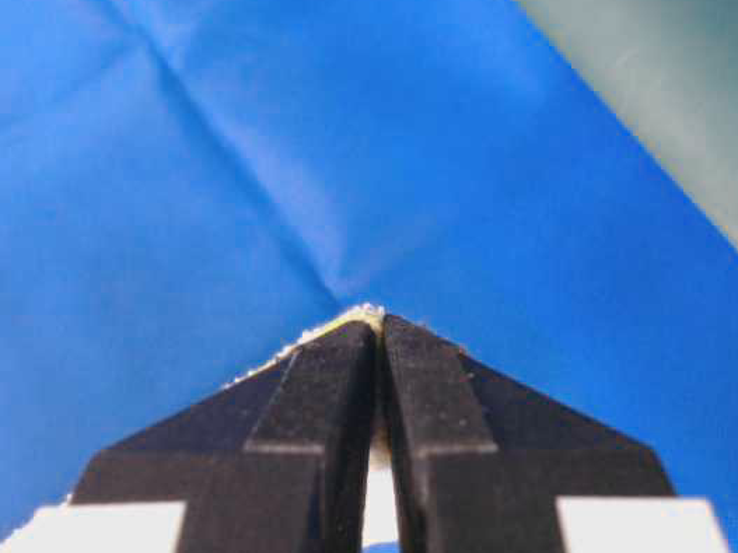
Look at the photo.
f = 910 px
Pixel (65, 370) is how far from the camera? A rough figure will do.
32 centimetres, roughly.
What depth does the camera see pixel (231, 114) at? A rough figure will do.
Depth: 36 centimetres.
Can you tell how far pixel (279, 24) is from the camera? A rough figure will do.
I'd say 38 centimetres.
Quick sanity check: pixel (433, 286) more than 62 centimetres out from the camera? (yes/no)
No
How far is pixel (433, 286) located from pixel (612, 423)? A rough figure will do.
Approximately 8 centimetres.
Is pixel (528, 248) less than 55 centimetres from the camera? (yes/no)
Yes
